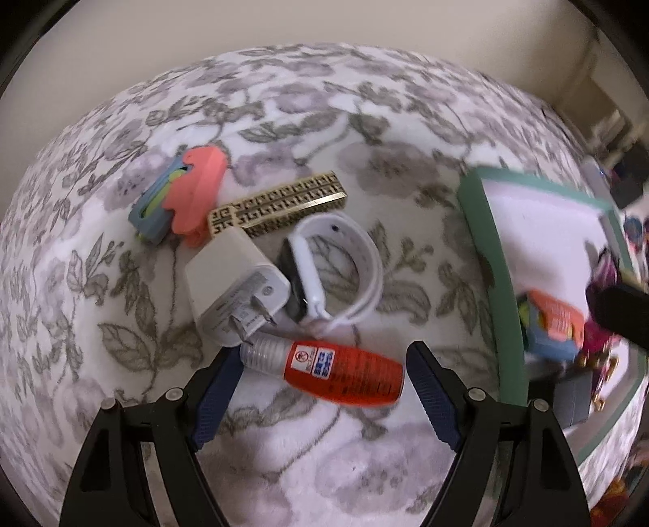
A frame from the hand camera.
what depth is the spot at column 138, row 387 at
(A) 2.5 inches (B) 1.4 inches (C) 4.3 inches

C

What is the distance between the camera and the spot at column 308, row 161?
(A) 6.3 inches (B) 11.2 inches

A

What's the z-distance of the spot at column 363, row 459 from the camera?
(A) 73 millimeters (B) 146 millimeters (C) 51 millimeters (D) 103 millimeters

D

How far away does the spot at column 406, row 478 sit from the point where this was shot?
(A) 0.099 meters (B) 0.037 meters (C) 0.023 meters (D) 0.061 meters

A

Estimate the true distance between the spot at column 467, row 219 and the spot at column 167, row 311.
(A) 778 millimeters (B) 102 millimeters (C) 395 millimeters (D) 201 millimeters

D

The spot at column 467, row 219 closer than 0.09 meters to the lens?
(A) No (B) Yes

A

